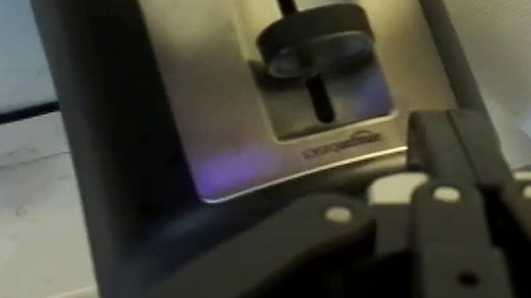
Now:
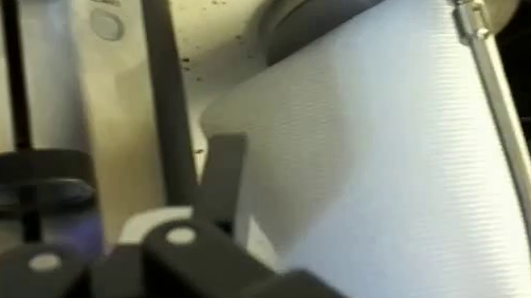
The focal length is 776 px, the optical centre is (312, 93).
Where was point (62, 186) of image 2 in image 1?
[343, 41]
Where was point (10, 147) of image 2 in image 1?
[282, 20]
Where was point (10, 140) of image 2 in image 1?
[280, 13]
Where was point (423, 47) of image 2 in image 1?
out of view
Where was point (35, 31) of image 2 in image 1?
out of view
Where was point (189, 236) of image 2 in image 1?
on the gripper
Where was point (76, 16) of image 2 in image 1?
out of view
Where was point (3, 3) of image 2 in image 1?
out of view
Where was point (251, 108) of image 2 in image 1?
out of view
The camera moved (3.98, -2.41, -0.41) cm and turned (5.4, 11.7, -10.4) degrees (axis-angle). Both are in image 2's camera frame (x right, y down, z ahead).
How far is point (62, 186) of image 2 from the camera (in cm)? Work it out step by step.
Match in image 1: (343, 41)
Lens distortion: small
Corrected for the turn = (343, 41) rotated by (-5.4, -11.7, 10.4) degrees = (187, 106)
Disparity in x = 187 − 62 = 125 px
Pixels from centre = 187 − 312 = -125 px
Depth = (focal length × move right − pixels from centre × move ahead) / disparity = (776 × 3.98 − (-125) × (-0.41)) / 125 = (3088.48 − 51.25) / 125 = 3037.23 / 125 = 24.3 cm
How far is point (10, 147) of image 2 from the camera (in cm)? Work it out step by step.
Match in image 1: (282, 20)
Lens distortion: small
Corrected for the turn = (282, 20) rotated by (-5.4, -11.7, 10.4) degrees = (129, 73)
Disparity in x = 129 − 10 = 119 px
Pixels from centre = 129 − 312 = -183 px
Depth = (focal length × move right − pixels from centre × move ahead) / disparity = (776 × 3.98 − (-183) × (-0.41)) / 119 = (3088.48 − 75.03) / 119 = 3013.45 / 119 = 25.3 cm
